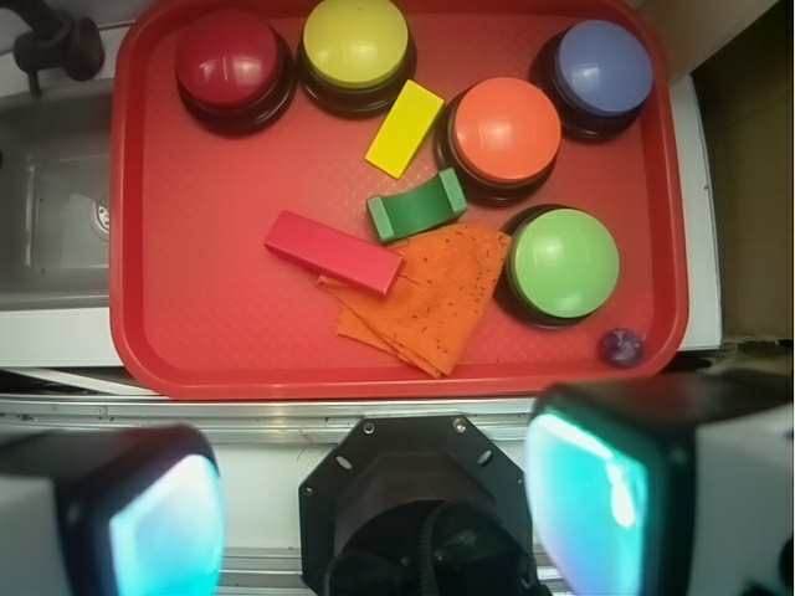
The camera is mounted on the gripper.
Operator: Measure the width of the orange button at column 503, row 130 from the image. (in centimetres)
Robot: 7.1 centimetres
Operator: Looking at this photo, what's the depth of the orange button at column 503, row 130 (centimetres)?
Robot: 25.6 centimetres
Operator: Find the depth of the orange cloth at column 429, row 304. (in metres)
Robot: 0.270 metres
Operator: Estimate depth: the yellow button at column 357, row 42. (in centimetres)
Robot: 25.6 centimetres
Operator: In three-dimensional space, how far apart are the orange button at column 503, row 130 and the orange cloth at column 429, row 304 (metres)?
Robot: 0.120 metres
